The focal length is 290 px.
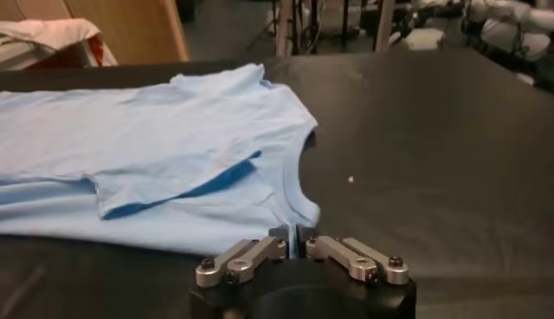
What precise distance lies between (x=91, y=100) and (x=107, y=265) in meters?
0.345

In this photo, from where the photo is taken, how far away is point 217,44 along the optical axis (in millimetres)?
3492

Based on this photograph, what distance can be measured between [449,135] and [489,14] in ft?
3.935

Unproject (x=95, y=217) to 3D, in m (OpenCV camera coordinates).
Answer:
(-0.179, 0.052, 0.276)

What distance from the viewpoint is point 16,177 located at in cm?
30.6

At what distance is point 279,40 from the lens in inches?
102.30

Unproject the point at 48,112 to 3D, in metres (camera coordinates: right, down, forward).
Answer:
(-0.367, -0.082, 0.448)

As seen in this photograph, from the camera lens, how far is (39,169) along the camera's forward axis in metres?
0.318

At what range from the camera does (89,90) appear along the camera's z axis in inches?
19.72

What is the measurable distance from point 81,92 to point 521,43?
6.532ft

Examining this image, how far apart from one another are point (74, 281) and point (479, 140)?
1.422 feet

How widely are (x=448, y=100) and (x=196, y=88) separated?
385 millimetres

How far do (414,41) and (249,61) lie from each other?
8.036ft

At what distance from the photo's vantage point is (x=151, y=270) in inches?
8.96

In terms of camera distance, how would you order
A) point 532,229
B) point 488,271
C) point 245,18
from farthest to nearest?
point 245,18 → point 532,229 → point 488,271

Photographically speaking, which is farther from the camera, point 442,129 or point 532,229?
point 442,129

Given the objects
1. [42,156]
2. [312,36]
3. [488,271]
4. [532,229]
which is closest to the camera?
[488,271]

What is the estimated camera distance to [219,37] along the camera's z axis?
3711 millimetres

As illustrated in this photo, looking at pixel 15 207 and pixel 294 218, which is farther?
pixel 15 207

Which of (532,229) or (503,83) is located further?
(503,83)

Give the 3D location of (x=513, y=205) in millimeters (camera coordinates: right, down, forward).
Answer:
(212, 38, 255)

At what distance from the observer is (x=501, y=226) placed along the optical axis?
0.785ft

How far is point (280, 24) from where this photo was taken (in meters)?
2.494
